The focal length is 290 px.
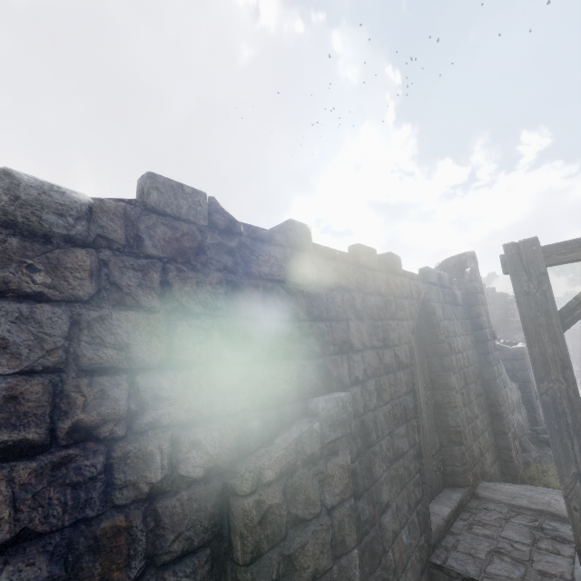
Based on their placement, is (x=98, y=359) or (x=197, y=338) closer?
(x=98, y=359)

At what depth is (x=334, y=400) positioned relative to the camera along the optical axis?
2.90 m

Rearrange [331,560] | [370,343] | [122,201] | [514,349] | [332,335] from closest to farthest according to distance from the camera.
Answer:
[122,201]
[331,560]
[332,335]
[370,343]
[514,349]

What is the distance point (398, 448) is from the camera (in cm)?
443

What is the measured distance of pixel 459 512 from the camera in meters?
5.65

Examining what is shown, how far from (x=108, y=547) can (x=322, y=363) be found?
227 centimetres

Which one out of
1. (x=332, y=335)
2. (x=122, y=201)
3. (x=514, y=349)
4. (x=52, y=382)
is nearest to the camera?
(x=52, y=382)

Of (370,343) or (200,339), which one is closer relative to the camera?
(200,339)

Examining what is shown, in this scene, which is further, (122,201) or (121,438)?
(122,201)

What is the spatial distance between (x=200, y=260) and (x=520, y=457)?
35.4 ft

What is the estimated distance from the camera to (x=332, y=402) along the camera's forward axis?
113 inches

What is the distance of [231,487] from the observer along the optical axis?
2182 millimetres

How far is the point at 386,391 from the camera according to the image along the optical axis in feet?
14.5

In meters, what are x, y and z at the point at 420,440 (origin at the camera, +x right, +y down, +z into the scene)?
(2.21, 2.55, 4.93)

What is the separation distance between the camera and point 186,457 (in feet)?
6.94

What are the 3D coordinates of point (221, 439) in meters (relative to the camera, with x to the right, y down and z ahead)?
(-0.55, 1.20, 2.34)

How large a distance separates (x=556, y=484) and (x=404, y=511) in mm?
6537

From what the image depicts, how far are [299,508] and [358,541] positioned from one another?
4.61 ft

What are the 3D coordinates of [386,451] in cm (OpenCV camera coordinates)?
(136, 228, 412)

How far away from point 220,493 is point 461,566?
456 centimetres

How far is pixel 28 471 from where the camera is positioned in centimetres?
153

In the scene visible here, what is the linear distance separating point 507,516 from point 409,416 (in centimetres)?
299

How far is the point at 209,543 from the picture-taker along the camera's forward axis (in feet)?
6.92
